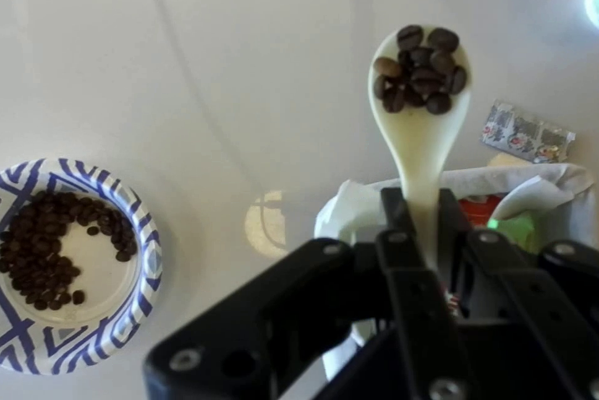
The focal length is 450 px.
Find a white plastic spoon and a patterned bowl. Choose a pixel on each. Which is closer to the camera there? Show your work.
White plastic spoon: at (418, 132), depth ~ 16.3 cm
Patterned bowl: at (47, 342), depth ~ 33.1 cm
Depths: 16.3 < 33.1
Answer: white plastic spoon
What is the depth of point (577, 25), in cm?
38.7
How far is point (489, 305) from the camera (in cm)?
11.0
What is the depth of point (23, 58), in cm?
36.4
